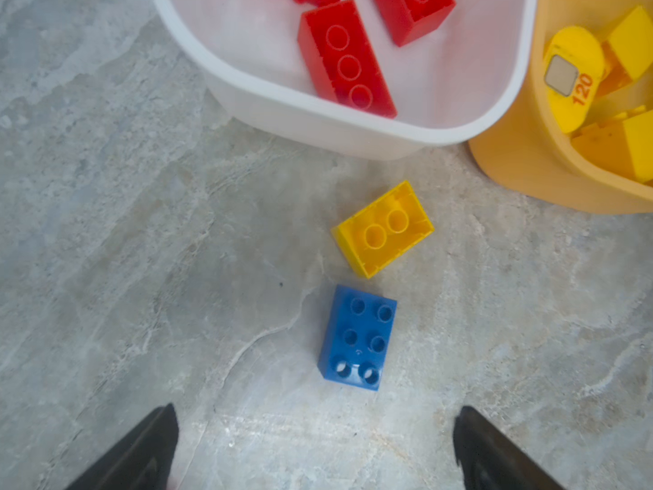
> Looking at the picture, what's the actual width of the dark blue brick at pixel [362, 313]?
About 3.4 cm.
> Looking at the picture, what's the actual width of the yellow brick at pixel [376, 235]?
About 3.1 cm.
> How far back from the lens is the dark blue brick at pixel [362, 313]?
The depth is 16.2 cm.
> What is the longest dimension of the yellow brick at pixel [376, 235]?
I'd guess 5.1 cm.
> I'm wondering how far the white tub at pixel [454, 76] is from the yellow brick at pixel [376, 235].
Somewhere around 10.1 cm.
